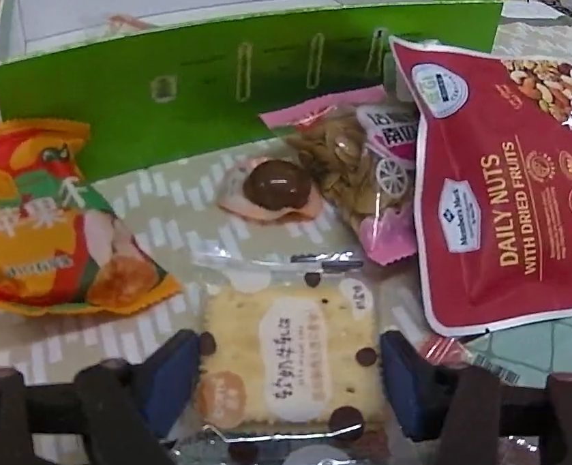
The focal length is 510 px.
<question>Which object has the greater depth, the cracker packet at (x=290, y=331) or the seed packet at (x=363, y=168)?</question>
<answer>the seed packet</answer>
<question>Estimate how far the orange packet at (x=43, y=222) lies from the cracker packet at (x=290, y=331) in the physical scene. No need to be exact. Don't use digits.</question>
<answer>ten centimetres</answer>
<question>What depth would a depth sensor at the camera report for the chocolate ball at (x=277, y=184)? No need to be exact. Don't use digits.</question>
<answer>twenty-one centimetres</answer>
<question>Need to know the nearer one: the open green box at (x=228, y=73) or the orange packet at (x=43, y=222).</question>
<answer>the orange packet</answer>
<question>distance from camera to point (x=70, y=55)? No need to be exact. Don't use digits.</question>
<answer>eighteen centimetres</answer>
